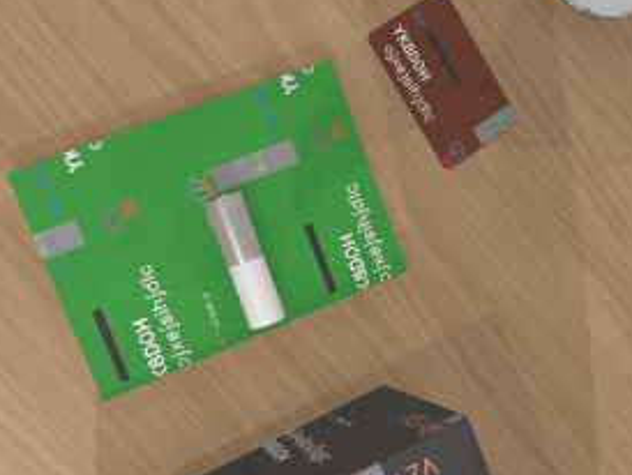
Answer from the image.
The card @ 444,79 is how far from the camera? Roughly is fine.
390 mm
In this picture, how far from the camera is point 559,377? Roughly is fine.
404 mm
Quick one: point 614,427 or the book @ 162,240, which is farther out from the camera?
Point 614,427
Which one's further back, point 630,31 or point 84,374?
Point 630,31
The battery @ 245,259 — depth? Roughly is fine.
318 mm
